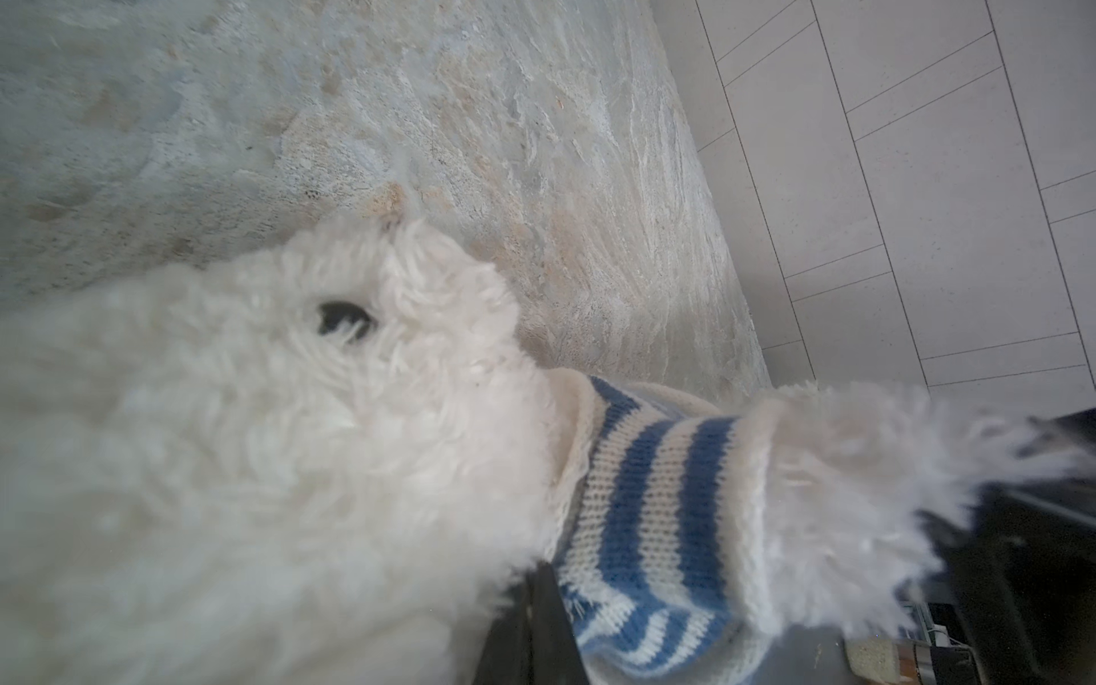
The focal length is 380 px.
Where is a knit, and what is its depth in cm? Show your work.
Location: (641, 572)
Endpoints: (572, 529), (720, 524)
Apparent size = √((720 - 572)² + (529 - 524)²) = 148 px
True size ≈ 3.6 cm
Distance = focal length · true size / apparent size = 380 · 3.6 / 148 = 9.2 cm
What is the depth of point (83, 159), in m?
0.138
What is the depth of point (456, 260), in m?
0.090
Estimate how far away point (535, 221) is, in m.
0.299
